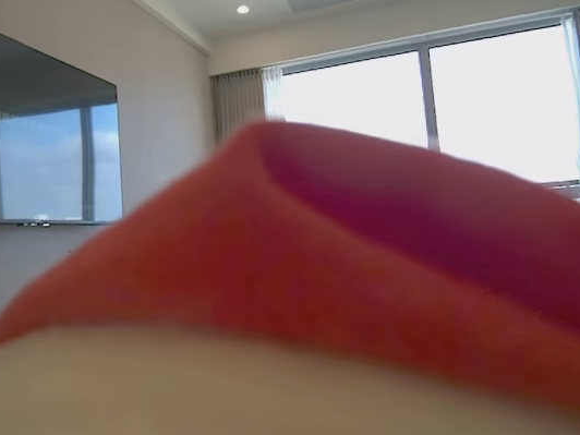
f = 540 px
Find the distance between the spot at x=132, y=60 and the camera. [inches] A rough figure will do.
115
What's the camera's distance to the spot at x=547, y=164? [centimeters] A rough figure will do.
339
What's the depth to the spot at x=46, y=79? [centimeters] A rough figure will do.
212
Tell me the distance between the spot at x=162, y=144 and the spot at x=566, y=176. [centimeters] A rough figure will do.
242
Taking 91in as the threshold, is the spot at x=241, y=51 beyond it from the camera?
Yes.
